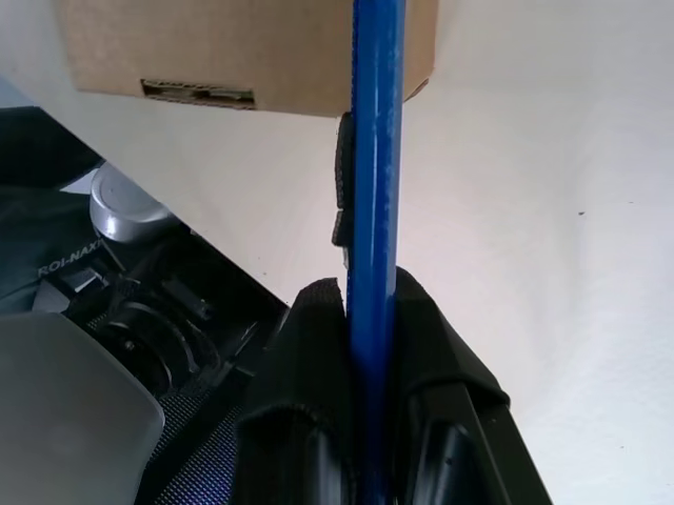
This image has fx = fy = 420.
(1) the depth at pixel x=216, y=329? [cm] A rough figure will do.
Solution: Looks like 30 centimetres.
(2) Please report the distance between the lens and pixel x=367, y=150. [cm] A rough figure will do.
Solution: I'd estimate 7 centimetres.
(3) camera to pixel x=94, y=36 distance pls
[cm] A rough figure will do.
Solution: About 10 centimetres.
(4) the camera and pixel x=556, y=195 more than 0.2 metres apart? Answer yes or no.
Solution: no
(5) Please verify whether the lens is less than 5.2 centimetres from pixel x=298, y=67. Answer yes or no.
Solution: no
